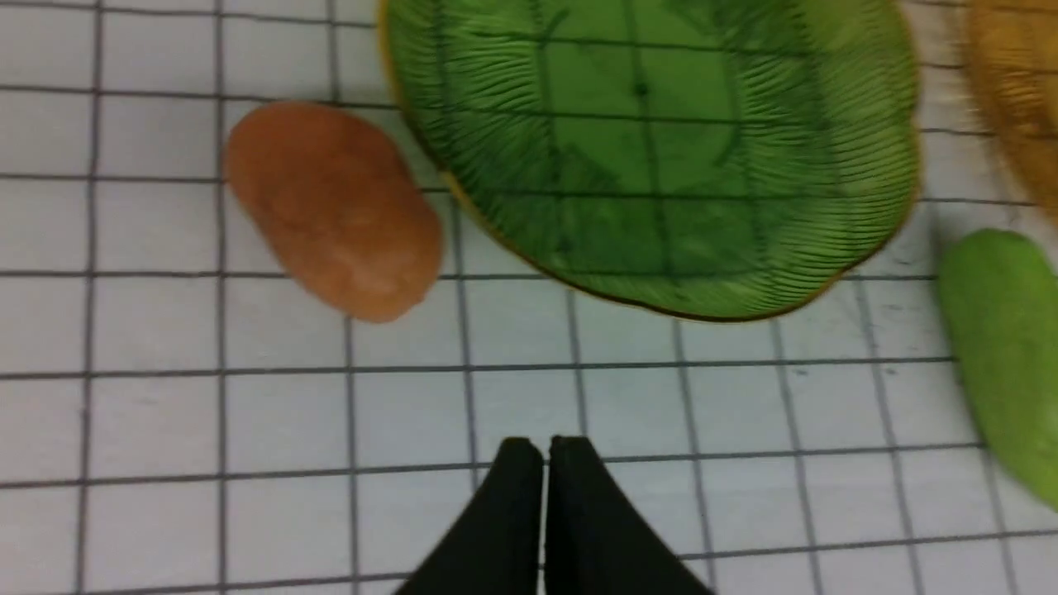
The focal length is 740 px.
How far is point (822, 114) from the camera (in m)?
0.38
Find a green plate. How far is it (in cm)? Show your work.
Position in the image: (670, 139)
Edge pixels: (437, 160), (918, 160)
Span in the image = 918 - 437 = 481 px
True span ~ 22.2 cm
Depth = focal length * true span / span in the image = 740 * 22.2 / 481 = 34.2 cm
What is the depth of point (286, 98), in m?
0.33
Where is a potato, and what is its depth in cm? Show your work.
Position in the image: (343, 216)
Edge pixels: (270, 104), (408, 308)
Span in the image = sqrt((408 - 270)**2 + (308 - 104)**2) = 246 px
True span ~ 9.3 cm
Depth = focal length * true span / span in the image = 740 * 9.3 / 246 = 28.0 cm
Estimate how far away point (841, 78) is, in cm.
38.5
